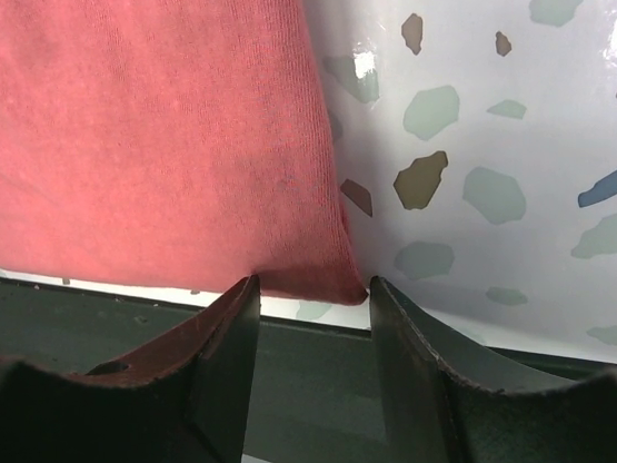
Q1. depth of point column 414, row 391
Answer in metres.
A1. Maybe 0.082 m.

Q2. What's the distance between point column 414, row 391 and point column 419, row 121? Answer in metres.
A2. That's roughly 0.066 m.

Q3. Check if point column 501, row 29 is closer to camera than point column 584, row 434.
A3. no

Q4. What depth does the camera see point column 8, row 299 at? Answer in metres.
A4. Close to 0.273 m.

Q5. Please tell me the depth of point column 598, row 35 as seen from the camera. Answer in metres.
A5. About 0.087 m.

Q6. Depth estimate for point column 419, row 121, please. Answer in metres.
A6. 0.112 m.

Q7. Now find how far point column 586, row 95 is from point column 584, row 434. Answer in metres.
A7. Around 0.084 m.

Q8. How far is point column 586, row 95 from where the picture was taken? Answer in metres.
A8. It's about 0.094 m away.

